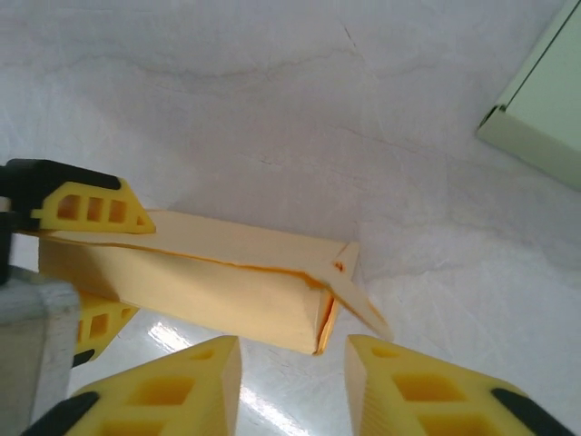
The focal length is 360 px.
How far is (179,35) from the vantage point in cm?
30.1

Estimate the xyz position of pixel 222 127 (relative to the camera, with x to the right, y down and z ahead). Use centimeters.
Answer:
(-5.0, -7.2, 28.2)

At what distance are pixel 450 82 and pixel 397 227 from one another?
0.108 m

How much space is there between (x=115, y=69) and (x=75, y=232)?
225 millimetres

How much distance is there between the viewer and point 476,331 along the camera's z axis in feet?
0.740

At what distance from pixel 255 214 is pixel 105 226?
4.83 inches

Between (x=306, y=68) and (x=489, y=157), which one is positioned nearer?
(x=489, y=157)

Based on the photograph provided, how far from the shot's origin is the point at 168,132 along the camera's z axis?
29.3 cm

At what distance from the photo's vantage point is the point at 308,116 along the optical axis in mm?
267

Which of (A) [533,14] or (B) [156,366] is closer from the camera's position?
(B) [156,366]

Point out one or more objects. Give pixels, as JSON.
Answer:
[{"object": "paper box", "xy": [218, 272]}]

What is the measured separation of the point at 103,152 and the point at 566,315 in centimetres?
36.1

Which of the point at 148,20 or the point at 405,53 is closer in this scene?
the point at 405,53

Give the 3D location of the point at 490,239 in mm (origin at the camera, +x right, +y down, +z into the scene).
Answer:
(133, 13, 230)

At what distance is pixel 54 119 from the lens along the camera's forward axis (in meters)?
0.322

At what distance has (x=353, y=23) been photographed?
0.877 ft

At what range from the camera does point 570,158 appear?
197 mm

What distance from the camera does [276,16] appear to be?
28.3cm
